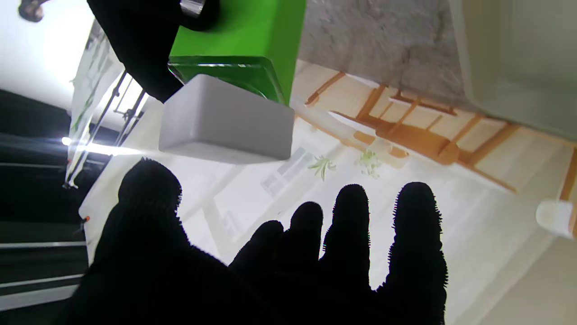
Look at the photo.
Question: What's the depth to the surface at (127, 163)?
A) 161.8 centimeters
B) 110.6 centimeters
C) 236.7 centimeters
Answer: B

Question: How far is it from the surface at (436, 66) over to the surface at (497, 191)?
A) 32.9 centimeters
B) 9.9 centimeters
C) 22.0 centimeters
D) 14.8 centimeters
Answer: C

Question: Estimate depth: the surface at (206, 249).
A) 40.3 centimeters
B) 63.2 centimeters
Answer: B

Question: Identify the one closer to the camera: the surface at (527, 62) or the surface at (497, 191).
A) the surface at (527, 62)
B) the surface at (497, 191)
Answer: A

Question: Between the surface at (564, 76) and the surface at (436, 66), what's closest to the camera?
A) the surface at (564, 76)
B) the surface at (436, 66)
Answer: A

